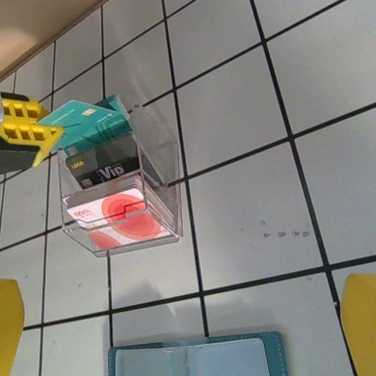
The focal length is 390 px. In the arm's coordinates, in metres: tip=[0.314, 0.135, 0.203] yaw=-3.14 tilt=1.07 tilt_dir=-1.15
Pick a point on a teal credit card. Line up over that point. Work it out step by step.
Teal credit card: at (89, 120)
Spot straight below the gripper: (368, 325)
Gap right in the picture ≈ -0.169 m
Gap up in the picture ≈ 0.167 m
Picture right, in the arm's axes = (cos(yaw), sin(yaw)) = (cos(-3.14), sin(-3.14)) = (-1.000, -0.002)
Picture up, in the arm's axes = (-sin(yaw), cos(yaw)) = (0.002, -1.000)
Move = gap right * picture right + gap up * picture up = -0.169 * (-1.000, -0.002) + 0.167 * (0.002, -1.000) = (0.169, -0.167) m
New position = tip + move = (0.314, 0.135) + (0.169, -0.167) = (0.483, -0.032) m
Length of the move = sqrt(0.169^2 + (-0.167)^2) = 0.238 m
Already lined up (within 0.02 m)? 0.238 >= 0.02, so no
